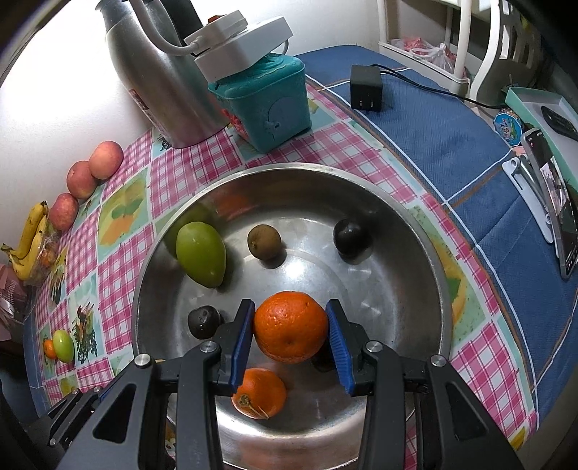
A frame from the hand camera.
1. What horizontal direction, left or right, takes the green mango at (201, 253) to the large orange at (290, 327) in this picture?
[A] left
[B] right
B
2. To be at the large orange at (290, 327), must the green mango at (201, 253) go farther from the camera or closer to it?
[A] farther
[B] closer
B
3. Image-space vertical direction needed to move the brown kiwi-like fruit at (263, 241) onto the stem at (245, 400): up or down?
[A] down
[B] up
A
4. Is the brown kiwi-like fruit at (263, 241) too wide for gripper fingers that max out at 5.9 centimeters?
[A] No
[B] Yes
A
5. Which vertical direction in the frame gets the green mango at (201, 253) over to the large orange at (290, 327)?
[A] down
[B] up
A
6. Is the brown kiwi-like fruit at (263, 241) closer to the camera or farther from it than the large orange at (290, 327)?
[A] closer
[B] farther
B
